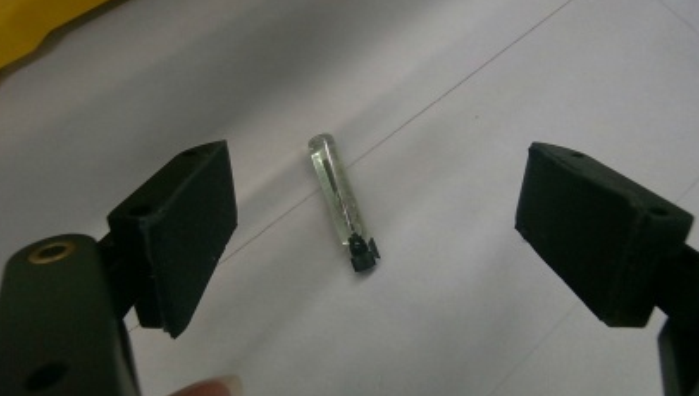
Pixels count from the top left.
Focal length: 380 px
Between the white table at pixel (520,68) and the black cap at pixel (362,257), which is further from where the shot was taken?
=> The white table.
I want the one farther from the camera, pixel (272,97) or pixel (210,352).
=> Pixel (272,97).
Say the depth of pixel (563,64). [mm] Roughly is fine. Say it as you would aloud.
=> One hundred sixty-two millimetres.
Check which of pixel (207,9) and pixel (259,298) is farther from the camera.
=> Pixel (207,9).
